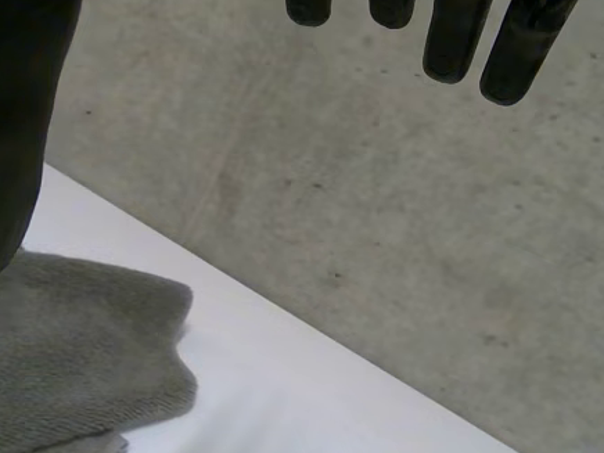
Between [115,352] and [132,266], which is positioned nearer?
[115,352]

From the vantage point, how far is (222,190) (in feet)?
2.412

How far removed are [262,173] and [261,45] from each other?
16.4 centimetres

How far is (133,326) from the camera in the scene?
464mm

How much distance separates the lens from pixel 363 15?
2.137ft

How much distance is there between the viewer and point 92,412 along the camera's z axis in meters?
0.363

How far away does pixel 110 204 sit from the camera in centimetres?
77.6

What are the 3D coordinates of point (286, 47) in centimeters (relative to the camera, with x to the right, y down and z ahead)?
(-2.0, -22.5, 68.2)

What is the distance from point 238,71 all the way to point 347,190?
209 mm

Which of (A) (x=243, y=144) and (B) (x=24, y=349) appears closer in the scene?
(B) (x=24, y=349)

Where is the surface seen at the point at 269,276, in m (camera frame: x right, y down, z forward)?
(-0.044, 0.067, 0.737)

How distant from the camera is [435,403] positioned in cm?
69.9

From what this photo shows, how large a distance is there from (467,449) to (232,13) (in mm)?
601

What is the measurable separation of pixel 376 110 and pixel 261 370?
335 mm

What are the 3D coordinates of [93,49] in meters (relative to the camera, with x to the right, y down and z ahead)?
(-0.293, -0.249, 0.751)

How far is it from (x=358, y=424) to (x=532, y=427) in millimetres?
256

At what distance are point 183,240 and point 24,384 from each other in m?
0.427

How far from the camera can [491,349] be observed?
677 millimetres

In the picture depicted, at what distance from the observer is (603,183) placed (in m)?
0.617

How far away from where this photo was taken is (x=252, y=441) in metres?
0.457
